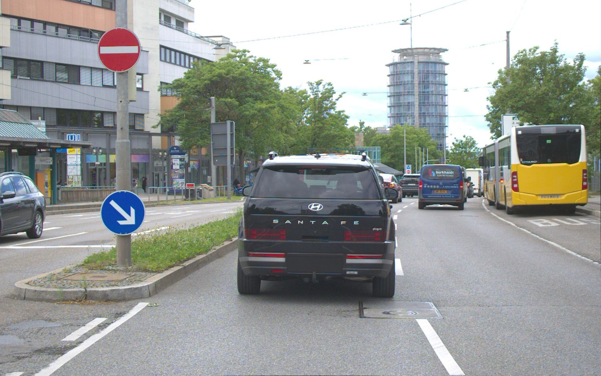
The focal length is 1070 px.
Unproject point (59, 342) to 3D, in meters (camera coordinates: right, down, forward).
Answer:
(-2.14, 1.41, 9.61)

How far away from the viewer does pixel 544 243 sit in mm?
23526

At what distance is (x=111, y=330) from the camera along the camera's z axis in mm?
10291

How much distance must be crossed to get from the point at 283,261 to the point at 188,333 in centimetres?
189

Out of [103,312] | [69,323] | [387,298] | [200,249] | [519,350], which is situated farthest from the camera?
[200,249]

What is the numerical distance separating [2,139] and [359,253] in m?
37.0

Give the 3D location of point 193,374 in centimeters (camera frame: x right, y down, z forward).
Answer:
(-80, 144, 816)

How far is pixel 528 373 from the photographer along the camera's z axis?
27.3 feet

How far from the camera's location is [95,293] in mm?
12032

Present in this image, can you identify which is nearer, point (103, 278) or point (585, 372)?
point (585, 372)

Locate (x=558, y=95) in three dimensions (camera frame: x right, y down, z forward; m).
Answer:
(13.17, -4.45, 54.39)

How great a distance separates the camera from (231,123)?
75068 mm

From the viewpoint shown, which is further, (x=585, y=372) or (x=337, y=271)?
(x=337, y=271)

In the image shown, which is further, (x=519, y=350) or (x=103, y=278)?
(x=103, y=278)

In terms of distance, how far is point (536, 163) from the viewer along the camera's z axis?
3598 centimetres

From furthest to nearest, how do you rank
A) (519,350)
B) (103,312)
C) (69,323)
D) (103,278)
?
(103,278) > (103,312) > (69,323) > (519,350)

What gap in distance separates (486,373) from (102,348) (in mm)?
3243

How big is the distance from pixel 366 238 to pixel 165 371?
395 cm

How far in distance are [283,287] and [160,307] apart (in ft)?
4.98

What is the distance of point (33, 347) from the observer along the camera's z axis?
30.6ft

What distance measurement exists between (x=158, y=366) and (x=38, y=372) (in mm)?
919

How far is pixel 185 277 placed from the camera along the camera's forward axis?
1443 cm

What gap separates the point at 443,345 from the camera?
9.54m
